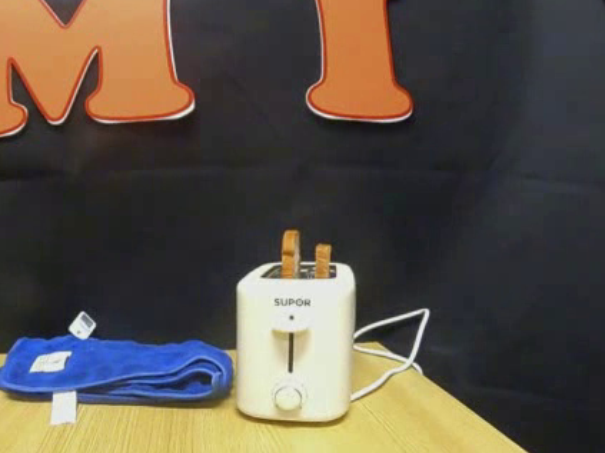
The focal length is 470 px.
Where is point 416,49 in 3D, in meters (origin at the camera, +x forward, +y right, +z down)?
(0.619, 0.187, -0.297)

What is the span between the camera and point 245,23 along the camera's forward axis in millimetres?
594

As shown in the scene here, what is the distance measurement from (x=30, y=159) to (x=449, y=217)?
2.018 ft

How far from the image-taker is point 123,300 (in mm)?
615

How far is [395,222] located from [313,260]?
0.135 meters

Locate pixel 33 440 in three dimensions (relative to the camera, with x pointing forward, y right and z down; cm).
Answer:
(34.7, -25.9, 24.1)

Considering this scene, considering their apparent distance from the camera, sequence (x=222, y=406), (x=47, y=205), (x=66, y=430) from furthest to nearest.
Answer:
1. (x=47, y=205)
2. (x=222, y=406)
3. (x=66, y=430)

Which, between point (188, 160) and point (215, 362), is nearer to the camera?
point (215, 362)

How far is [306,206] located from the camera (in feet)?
2.088

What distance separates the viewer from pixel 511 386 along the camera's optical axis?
65.8cm

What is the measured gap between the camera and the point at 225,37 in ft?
1.944

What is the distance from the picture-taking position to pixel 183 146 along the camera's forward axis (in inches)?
23.80

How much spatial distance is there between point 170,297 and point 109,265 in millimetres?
105

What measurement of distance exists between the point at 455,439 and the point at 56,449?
0.397 m

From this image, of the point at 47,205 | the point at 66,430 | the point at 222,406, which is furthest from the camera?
the point at 47,205

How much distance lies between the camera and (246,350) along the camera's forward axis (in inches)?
17.52

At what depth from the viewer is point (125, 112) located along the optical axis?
1.920 feet

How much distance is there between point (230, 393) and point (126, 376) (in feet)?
0.428

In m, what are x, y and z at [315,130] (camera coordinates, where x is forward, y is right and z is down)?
(0.625, 0.024, -0.150)

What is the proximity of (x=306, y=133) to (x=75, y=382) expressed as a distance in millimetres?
481

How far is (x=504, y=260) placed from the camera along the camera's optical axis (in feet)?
2.173

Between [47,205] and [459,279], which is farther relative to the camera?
[459,279]

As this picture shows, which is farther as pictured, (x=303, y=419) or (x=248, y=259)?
(x=248, y=259)
